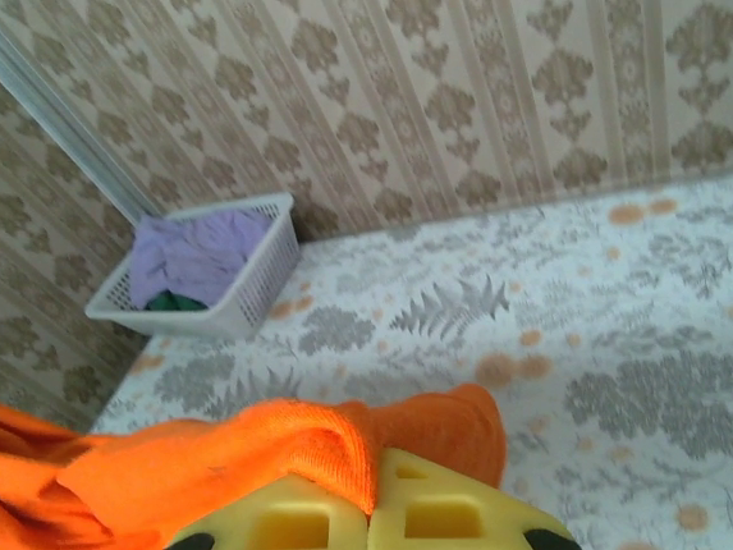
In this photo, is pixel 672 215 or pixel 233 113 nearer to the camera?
pixel 672 215

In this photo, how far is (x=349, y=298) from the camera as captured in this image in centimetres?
73.0

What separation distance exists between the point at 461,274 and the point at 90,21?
0.64 m

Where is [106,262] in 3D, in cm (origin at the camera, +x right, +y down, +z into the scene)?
(-48.2, -2.3, 91.7)

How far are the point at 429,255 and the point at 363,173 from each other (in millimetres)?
171

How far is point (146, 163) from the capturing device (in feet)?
2.95

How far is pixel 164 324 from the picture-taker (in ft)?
2.60

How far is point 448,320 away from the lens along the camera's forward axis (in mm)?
621

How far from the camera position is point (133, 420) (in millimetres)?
746

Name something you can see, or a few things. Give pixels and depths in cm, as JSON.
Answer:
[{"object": "dark green shirt", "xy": [175, 301], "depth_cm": 81.3}]

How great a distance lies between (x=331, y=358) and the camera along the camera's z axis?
2.165 ft

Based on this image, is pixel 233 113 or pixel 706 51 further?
pixel 233 113

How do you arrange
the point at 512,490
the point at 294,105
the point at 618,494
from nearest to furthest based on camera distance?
the point at 618,494, the point at 512,490, the point at 294,105

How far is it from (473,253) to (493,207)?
0.11 meters

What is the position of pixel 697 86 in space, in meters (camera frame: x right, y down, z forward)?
(0.374, -0.213, 0.565)

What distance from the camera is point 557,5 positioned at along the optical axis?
54.4 cm

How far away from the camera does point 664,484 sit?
15.72 inches

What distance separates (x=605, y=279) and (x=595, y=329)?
70 millimetres
